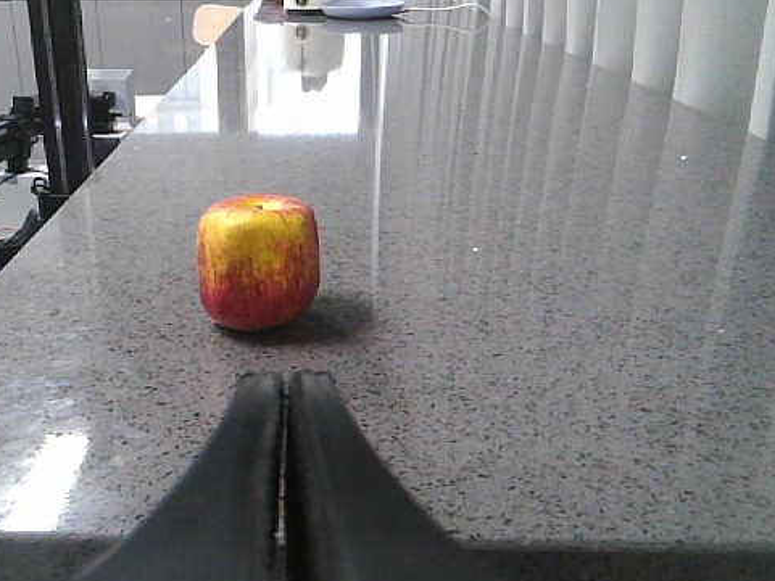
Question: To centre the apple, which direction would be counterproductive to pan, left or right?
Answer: right

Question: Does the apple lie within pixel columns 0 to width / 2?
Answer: yes

